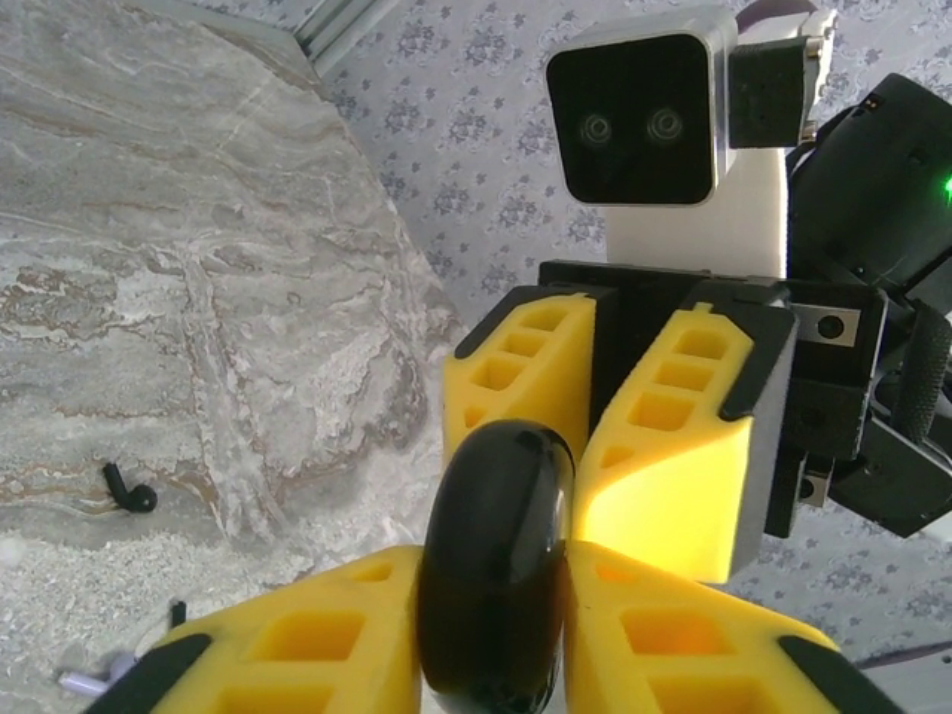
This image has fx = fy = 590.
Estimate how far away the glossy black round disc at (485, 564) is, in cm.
8.2
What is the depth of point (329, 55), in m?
0.71
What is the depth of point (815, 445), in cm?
15.2
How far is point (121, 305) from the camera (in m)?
0.34
